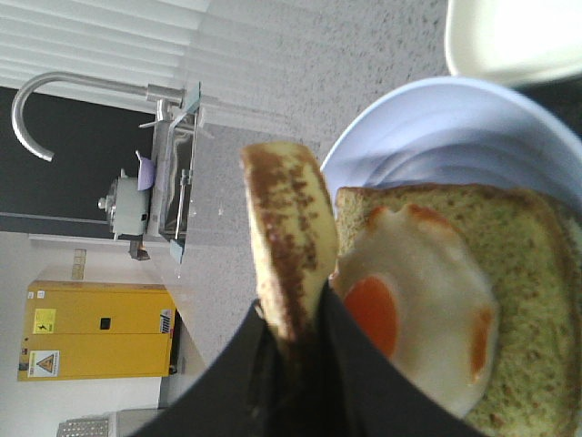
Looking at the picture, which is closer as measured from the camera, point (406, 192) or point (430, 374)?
point (430, 374)

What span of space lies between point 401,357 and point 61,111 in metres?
1.984

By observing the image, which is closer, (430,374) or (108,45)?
(430,374)

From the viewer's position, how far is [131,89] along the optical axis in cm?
110.4

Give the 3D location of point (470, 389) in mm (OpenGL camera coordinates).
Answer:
(55, -55, -137)

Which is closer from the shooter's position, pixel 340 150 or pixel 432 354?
pixel 432 354

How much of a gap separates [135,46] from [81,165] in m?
0.826

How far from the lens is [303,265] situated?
97mm

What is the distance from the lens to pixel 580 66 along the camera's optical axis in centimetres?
13.8

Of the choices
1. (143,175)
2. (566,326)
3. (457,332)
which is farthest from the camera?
(143,175)

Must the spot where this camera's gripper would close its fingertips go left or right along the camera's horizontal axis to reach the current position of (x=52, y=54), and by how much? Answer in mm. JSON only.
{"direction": "left", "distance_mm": 689}

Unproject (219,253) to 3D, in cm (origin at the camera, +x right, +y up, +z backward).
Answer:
(-9.0, -6.0, -58.6)

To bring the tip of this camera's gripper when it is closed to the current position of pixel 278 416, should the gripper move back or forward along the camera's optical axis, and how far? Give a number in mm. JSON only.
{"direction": "back", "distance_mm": 23}

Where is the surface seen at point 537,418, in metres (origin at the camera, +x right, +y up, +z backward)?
(0.069, -0.058, -0.124)

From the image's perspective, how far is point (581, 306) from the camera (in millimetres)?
119

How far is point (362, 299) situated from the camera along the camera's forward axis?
0.193m

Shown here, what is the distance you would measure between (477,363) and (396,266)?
0.162ft

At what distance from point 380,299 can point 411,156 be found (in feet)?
0.269

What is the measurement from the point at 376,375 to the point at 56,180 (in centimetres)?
199.7

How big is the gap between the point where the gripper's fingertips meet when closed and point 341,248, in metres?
0.120

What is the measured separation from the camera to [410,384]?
0.243 feet

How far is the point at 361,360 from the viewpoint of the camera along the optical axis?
8.2 cm

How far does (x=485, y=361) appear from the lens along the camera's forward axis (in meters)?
0.135

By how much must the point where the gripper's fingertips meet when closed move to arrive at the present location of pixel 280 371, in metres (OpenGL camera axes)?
(-0.005, -0.002, 0.022)

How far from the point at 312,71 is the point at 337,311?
0.955 feet

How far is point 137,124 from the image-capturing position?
6.308ft

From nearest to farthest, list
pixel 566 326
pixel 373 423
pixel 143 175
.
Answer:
pixel 373 423, pixel 566 326, pixel 143 175
